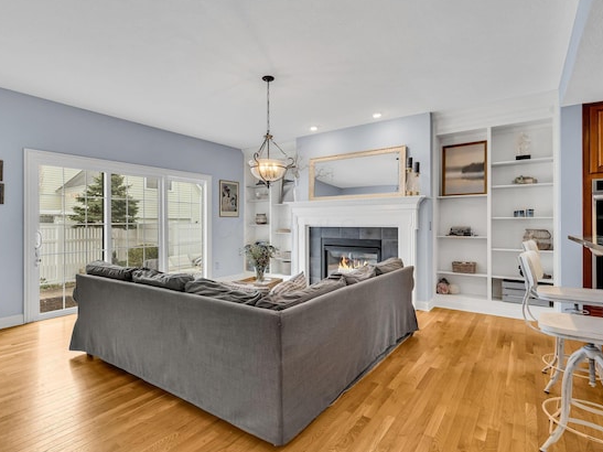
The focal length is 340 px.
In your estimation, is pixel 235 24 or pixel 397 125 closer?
pixel 235 24

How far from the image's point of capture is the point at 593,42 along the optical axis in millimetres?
2467

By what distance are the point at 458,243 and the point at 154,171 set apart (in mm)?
4681

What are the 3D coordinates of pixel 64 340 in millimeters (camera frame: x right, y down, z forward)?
(-2430, 1167, 3338)

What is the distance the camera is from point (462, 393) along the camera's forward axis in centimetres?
246

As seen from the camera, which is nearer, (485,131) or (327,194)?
(485,131)

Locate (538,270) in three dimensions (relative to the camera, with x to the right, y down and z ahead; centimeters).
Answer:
(179, 34, 266)

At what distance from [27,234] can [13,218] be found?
8.6 inches

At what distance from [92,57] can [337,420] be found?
3574 millimetres

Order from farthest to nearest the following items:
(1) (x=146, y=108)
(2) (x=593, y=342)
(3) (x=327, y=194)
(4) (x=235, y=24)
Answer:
(3) (x=327, y=194), (1) (x=146, y=108), (4) (x=235, y=24), (2) (x=593, y=342)

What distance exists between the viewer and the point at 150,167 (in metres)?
5.16

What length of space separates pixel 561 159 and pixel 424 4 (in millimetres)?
2671

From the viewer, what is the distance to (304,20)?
2.54m

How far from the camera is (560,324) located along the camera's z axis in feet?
5.76

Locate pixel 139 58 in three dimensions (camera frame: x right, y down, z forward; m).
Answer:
(-1.49, -1.53, 3.04)

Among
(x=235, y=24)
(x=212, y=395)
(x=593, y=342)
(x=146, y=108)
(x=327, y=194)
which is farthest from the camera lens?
(x=327, y=194)

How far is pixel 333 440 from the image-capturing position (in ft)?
6.17

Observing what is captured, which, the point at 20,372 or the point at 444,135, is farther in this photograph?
the point at 444,135

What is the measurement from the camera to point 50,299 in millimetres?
4081

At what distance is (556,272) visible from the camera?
4.13 m

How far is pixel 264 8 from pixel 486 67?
2303 millimetres

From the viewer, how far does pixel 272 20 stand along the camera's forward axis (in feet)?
8.30

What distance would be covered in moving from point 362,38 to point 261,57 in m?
0.90
